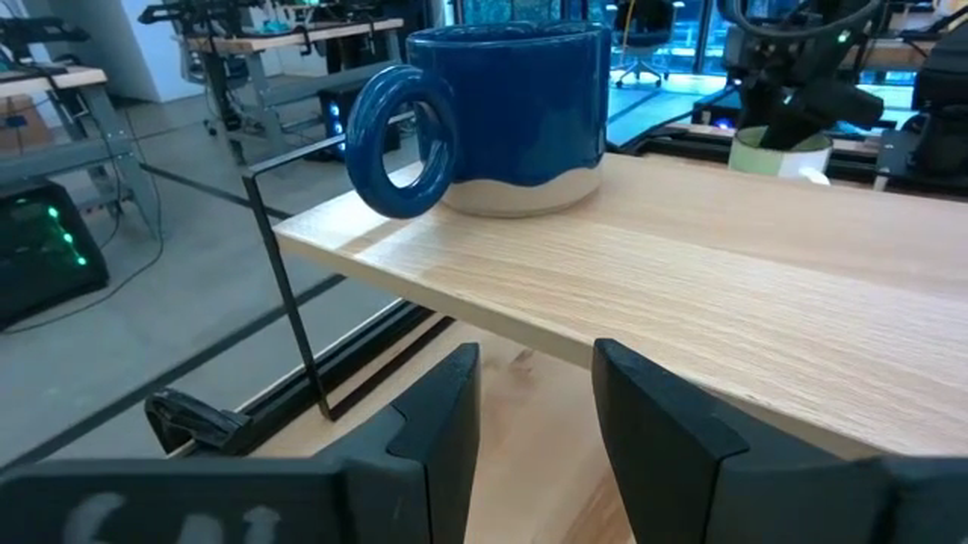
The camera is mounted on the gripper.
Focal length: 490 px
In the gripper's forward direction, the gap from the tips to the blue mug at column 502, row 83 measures 6 inches.
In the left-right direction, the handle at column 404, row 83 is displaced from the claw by 2 inches to the left.
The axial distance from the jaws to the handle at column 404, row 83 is 5 inches.
